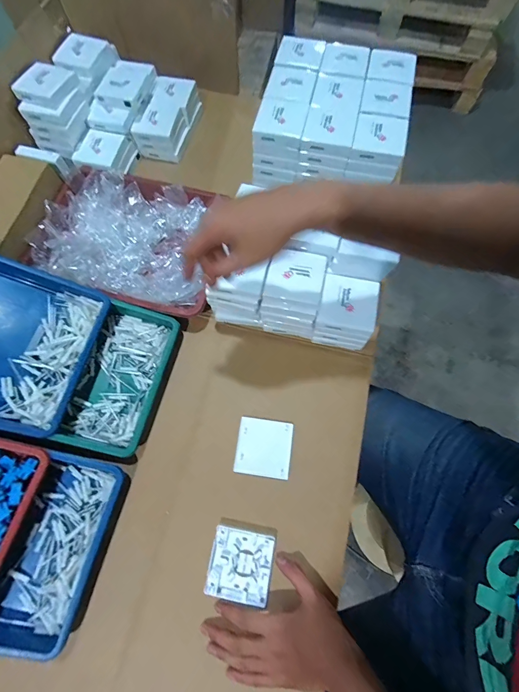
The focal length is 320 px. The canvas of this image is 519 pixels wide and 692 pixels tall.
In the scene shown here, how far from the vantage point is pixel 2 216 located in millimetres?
537

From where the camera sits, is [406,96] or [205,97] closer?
[406,96]

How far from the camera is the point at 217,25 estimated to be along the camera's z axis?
0.645 metres

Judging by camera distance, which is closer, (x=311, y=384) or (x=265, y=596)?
(x=265, y=596)

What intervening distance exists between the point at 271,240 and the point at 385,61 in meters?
0.529

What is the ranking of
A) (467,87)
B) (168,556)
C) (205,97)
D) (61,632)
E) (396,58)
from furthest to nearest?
(467,87)
(205,97)
(396,58)
(168,556)
(61,632)

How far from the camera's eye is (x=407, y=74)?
0.572 metres

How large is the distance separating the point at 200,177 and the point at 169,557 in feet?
2.422

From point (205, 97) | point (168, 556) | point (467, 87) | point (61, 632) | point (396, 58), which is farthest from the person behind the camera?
point (467, 87)

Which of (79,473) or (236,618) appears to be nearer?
(236,618)

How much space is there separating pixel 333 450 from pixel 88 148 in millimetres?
761

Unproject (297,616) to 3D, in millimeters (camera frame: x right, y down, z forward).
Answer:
(50, 355, 419)

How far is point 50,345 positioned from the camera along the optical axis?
0.505 m

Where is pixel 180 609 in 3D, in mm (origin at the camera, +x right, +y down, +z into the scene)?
(-119, 397, 480)

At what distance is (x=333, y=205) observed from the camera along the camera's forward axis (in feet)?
0.979

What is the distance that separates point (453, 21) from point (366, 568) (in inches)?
86.86

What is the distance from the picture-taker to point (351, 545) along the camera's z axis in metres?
1.105

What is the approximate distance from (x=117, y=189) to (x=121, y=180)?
0.022 m

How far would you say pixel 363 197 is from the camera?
0.295 m

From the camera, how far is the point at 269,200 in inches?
11.86

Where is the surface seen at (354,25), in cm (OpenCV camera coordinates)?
(43.6, -146.6, 145.8)

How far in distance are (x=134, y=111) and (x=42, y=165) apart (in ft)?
0.675

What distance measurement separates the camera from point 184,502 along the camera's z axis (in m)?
0.535
